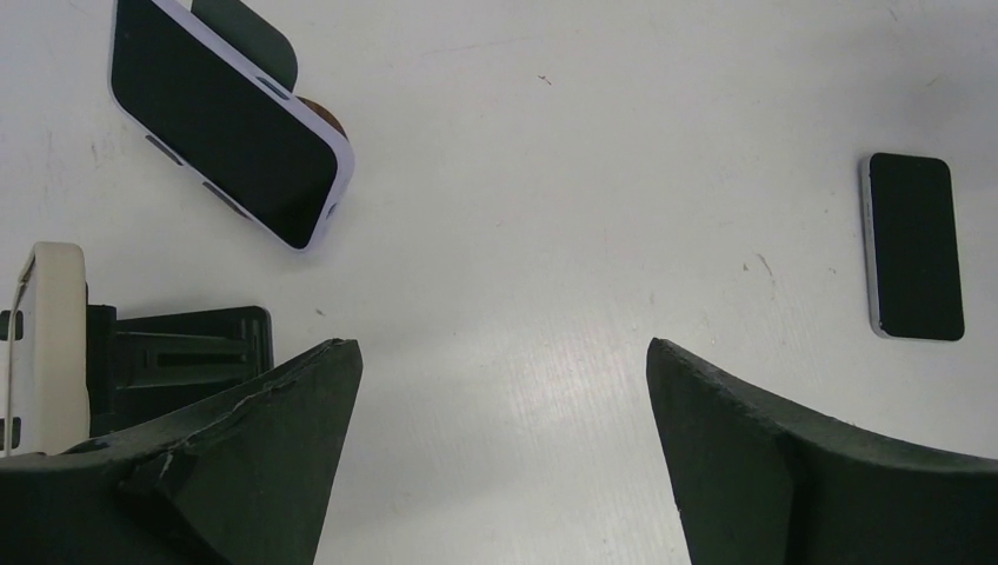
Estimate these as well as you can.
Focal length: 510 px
The depth of the phone at pixel column 909, row 214 is 39.1 cm.
Relative to my fingers, the phone at pixel column 909, row 214 is on my right.
